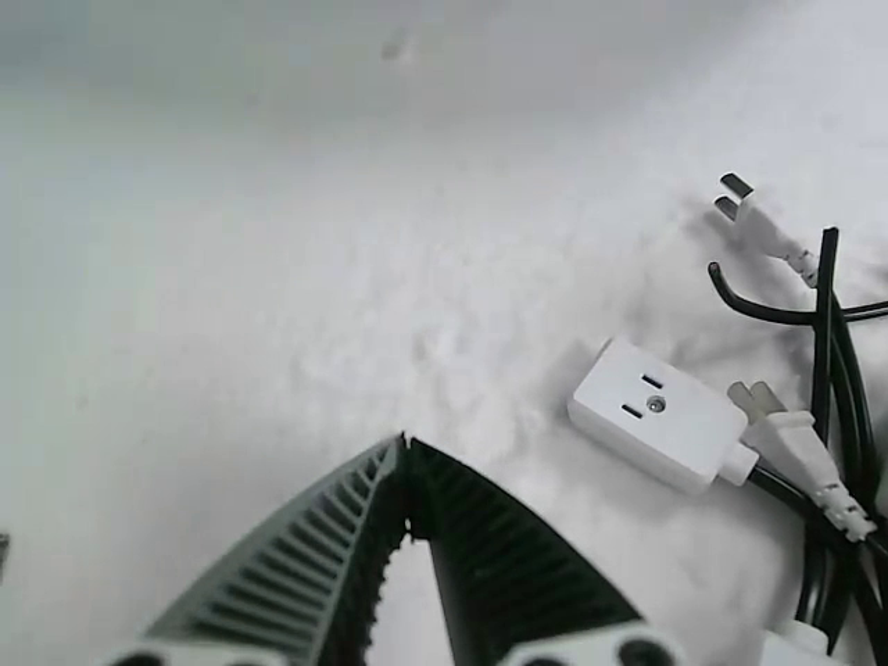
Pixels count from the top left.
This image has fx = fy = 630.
The estimated width of the white plug seen at (636, 403) is 3.4 cm.
The distance between the camera and the white plug seen at (636, 403) comes out to 19.9 cm.
